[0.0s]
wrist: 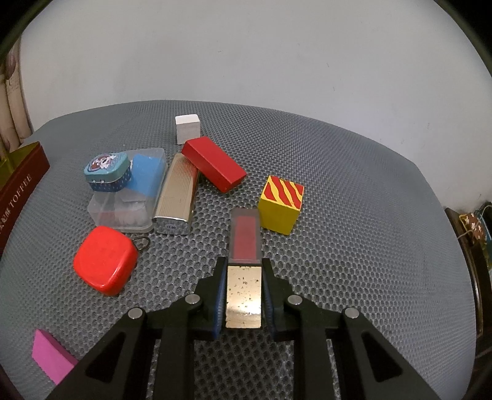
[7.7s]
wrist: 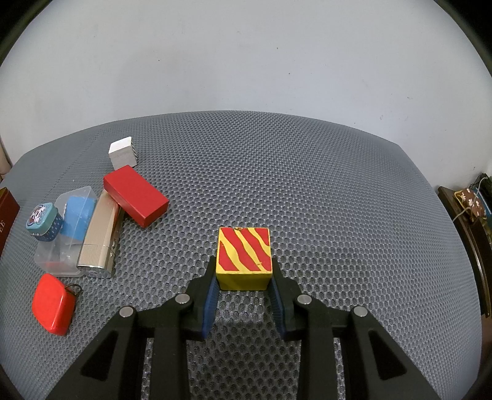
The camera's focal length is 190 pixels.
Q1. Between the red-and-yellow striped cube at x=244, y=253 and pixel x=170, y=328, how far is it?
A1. 61 millimeters

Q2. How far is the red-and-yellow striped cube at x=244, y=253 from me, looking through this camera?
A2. 109 millimeters

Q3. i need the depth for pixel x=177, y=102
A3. 304 millimeters

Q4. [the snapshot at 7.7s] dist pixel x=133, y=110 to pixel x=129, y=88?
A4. 53 millimeters

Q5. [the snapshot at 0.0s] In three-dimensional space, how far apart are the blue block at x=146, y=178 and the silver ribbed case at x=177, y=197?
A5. 37 millimeters

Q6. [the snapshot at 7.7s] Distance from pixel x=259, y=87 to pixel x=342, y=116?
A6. 187 millimeters

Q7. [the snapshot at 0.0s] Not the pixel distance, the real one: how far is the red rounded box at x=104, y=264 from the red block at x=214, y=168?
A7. 122 millimeters

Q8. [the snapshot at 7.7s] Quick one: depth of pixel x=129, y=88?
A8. 262 millimeters

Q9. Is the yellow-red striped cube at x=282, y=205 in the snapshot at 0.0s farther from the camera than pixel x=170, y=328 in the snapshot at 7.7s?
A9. yes

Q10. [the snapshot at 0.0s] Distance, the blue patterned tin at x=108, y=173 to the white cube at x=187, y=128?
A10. 132 millimeters

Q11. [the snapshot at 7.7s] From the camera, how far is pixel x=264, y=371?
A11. 93 millimeters

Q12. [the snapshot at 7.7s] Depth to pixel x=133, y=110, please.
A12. 301 millimeters

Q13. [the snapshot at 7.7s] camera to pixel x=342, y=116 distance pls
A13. 328 millimeters

